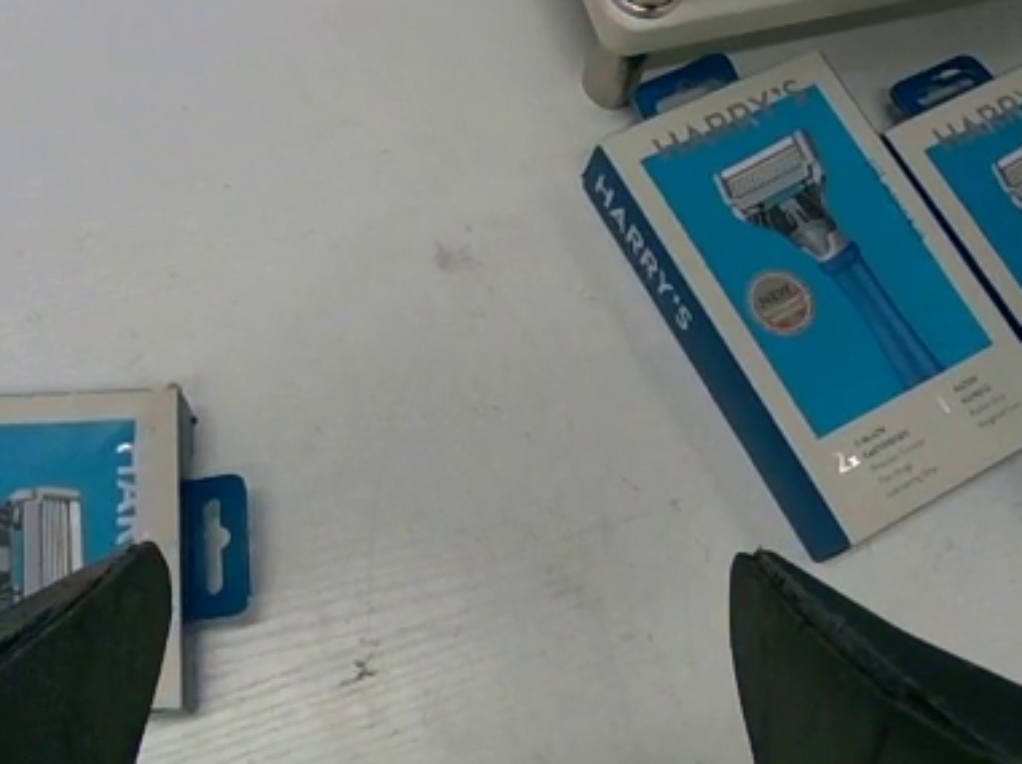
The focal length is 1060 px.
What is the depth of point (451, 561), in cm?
40.1
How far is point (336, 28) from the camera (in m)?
0.465
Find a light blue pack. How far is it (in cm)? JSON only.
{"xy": [859, 360], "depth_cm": 40.9}
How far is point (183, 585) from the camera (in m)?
0.360
